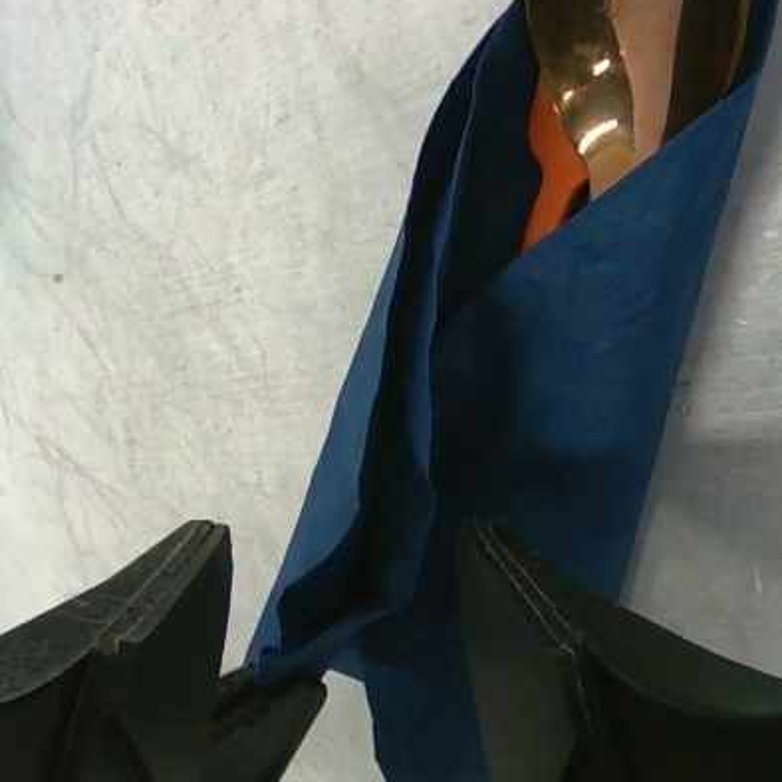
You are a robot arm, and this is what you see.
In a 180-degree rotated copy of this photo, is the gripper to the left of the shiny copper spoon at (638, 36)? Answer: No.
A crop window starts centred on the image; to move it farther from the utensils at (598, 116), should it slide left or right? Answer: Left.
